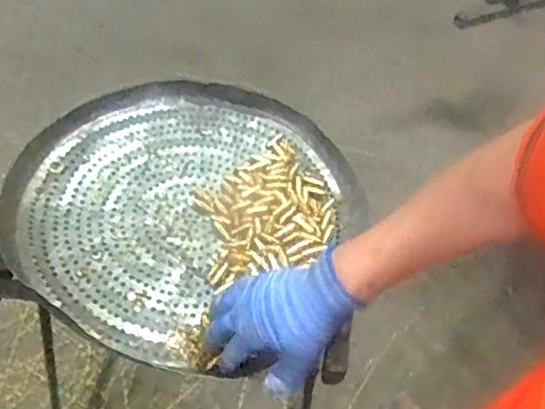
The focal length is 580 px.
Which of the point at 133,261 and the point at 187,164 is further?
the point at 187,164

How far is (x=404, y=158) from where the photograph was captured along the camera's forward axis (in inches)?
78.78

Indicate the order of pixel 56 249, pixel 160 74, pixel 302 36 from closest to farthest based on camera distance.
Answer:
pixel 56 249 < pixel 302 36 < pixel 160 74

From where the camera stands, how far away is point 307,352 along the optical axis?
483 millimetres

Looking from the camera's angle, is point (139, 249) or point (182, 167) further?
point (182, 167)

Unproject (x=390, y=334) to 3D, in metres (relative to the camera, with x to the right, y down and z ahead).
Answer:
(0.280, 0.308, 1.380)

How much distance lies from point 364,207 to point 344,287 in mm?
240

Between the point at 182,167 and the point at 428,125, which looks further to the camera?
the point at 428,125

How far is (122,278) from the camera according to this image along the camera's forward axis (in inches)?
24.17

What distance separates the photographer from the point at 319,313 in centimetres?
47.4

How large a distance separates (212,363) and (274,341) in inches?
3.92

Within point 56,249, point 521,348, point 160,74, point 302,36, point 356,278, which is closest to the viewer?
point 356,278

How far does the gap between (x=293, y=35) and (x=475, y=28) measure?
0.813 metres

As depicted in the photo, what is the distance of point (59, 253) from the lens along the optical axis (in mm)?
618

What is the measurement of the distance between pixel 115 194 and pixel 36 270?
132mm

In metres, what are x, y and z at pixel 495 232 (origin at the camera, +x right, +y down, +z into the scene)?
(0.160, 0.020, 0.417)

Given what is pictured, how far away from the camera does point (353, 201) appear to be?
702 millimetres

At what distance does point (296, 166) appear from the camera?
0.727 metres

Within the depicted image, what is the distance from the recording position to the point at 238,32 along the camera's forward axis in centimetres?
206.9

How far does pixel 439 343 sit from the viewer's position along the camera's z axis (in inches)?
54.62

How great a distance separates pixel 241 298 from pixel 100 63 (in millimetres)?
1976

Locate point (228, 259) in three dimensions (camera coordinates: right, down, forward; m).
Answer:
(-0.048, 0.060, 0.637)

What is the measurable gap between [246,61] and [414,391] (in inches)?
51.67
